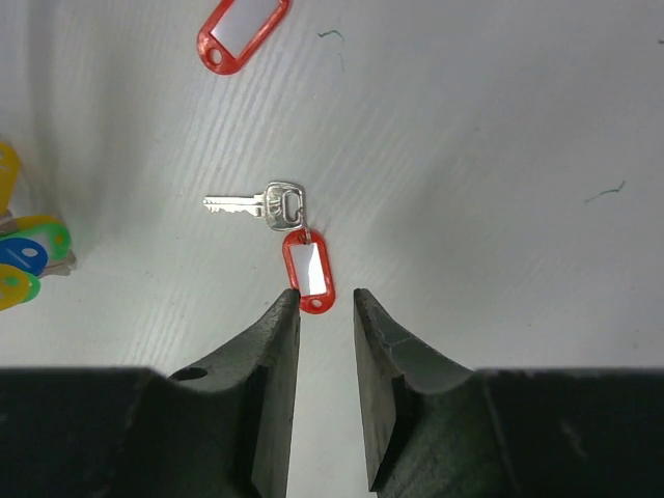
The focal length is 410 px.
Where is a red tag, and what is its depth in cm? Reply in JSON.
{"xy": [239, 21], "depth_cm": 16.8}
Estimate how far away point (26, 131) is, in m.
0.205
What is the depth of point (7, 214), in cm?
20.0
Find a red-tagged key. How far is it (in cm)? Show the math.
Pixel: (307, 264)
Endpoints: (288, 277), (329, 266)
Span in pixels = √((329 − 288)² + (277 − 266)²) = 42 px
True span ≈ 2.2 cm
Distance from the camera = focal length × true span ÷ span in pixels = 410 × 2.2 ÷ 42 = 21.5 cm
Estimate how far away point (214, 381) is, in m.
0.069
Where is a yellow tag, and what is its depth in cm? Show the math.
Pixel: (15, 282)
Endpoints: (15, 267), (15, 304)
Span in pixels = 304 − 267 = 37 px
True span ≈ 1.6 cm
Distance from the camera = focal length × true span ÷ span in pixels = 410 × 1.6 ÷ 37 = 17.7 cm
